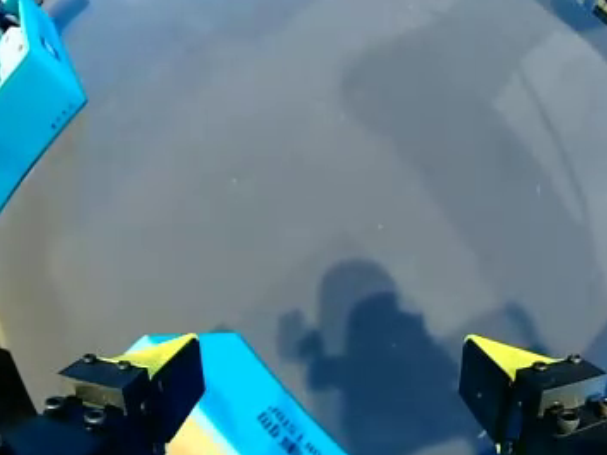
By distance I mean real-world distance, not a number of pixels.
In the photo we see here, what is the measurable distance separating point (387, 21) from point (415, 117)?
14.7 centimetres

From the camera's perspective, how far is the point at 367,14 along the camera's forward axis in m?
0.399

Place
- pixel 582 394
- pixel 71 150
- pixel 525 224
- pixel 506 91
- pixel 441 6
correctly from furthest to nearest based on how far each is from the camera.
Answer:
pixel 71 150
pixel 441 6
pixel 506 91
pixel 525 224
pixel 582 394

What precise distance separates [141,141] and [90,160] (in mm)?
91

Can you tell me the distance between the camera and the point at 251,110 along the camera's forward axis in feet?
1.289

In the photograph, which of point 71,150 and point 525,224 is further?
point 71,150

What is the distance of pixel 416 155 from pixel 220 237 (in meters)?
0.213

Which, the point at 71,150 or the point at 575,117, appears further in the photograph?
the point at 71,150

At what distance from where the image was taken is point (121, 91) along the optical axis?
0.448 meters

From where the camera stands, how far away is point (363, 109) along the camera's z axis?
1.203 ft

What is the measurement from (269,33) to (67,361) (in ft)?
1.619

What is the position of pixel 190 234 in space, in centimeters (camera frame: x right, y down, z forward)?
(-12.0, 0.8, 37.1)

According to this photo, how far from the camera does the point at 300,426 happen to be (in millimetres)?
270

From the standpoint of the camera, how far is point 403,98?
0.361 m

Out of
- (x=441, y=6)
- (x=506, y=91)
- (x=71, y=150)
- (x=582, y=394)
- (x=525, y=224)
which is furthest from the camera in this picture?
(x=71, y=150)

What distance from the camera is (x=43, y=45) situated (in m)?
0.400

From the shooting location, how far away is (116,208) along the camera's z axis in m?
0.400

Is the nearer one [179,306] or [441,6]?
[179,306]

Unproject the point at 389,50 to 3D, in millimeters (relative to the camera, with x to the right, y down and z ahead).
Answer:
(98, -206, 379)

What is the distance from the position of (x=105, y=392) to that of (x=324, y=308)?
0.269 metres

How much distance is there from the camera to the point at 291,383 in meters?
0.316

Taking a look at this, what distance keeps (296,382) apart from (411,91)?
0.318 meters

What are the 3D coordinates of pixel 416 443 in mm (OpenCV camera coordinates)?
(99, 201, 279)
